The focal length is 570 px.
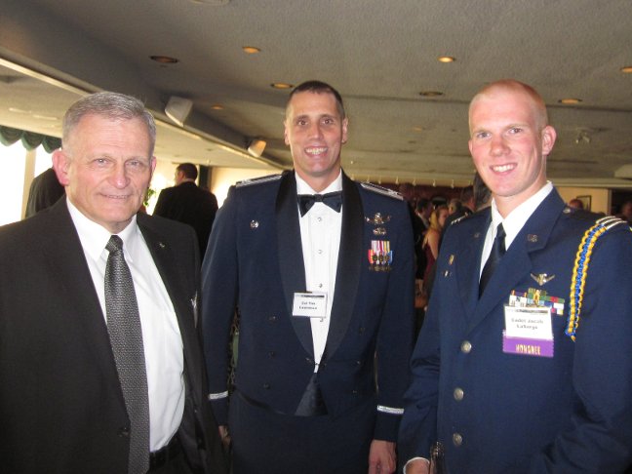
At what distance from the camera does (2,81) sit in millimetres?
6211

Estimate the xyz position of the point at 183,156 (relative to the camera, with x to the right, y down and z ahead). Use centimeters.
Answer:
(-347, -211, 1489)

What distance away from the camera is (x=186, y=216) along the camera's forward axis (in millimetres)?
5339

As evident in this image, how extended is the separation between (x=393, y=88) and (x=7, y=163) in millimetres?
9354

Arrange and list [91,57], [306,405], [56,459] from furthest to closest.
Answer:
[91,57], [306,405], [56,459]

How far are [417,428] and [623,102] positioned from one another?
6927 millimetres

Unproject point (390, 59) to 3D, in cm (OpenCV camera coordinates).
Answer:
(73, -172, 555)

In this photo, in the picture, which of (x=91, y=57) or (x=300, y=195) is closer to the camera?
(x=300, y=195)

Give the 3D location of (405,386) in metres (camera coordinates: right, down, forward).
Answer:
(0.32, 0.53, 2.02)

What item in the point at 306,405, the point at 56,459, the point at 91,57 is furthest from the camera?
the point at 91,57

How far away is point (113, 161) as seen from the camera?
4.70ft

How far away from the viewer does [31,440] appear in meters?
1.26

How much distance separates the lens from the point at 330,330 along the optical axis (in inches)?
75.0

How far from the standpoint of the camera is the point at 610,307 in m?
1.23

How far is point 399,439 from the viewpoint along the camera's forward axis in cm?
174

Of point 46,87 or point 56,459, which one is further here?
point 46,87

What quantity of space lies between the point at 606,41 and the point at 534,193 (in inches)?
158

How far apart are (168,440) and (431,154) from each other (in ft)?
41.4

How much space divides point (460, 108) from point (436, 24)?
349 centimetres

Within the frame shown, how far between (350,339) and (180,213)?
3759 millimetres

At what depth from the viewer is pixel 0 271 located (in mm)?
1248

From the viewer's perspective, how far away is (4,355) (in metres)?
1.23
